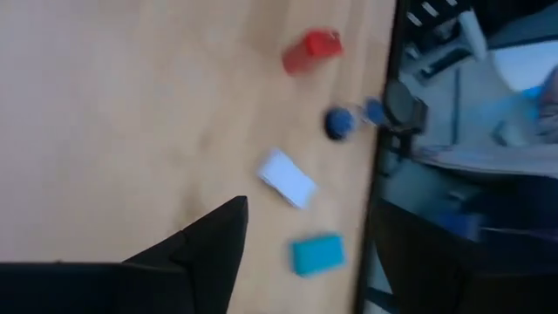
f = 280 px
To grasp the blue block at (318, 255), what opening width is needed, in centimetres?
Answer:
3.8
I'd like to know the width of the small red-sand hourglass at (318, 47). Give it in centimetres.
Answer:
3.6
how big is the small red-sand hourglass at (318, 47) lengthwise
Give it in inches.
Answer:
2.8
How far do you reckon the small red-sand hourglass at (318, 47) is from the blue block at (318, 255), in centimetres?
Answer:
22.6
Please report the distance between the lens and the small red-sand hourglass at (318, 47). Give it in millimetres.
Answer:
301
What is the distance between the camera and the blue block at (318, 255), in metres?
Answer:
0.311
